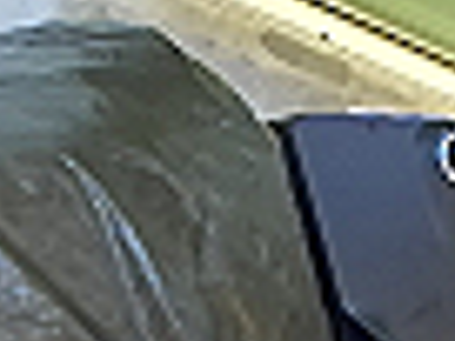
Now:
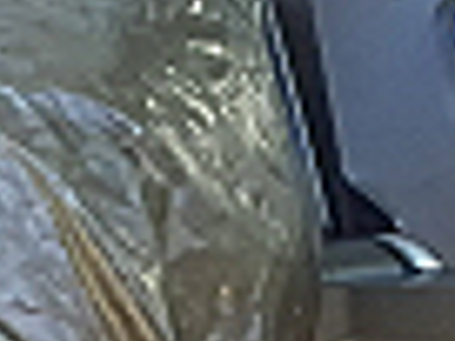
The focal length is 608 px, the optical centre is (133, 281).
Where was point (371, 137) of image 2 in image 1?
[365, 264]
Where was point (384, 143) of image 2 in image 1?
[378, 270]
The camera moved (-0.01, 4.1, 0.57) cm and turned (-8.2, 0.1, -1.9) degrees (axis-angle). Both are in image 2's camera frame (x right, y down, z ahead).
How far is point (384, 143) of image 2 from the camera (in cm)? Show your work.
Match in image 1: (378, 270)
Lens distortion: small
Without the rotation = (378, 270) rotated by (8.2, -0.1, 1.9) degrees = (381, 190)
Disparity in y = 190 - 143 = 47 px
Pixels from centre = 190 - 281 = -91 px
Depth = (focal length * move down - pixels from centre * move ahead) / disparity = (608 * 4.1 - (-91) * 0.57) / 47 = (2492.8 - (-51.87)) / 47 = 2544.67 / 47 = 54.1 cm
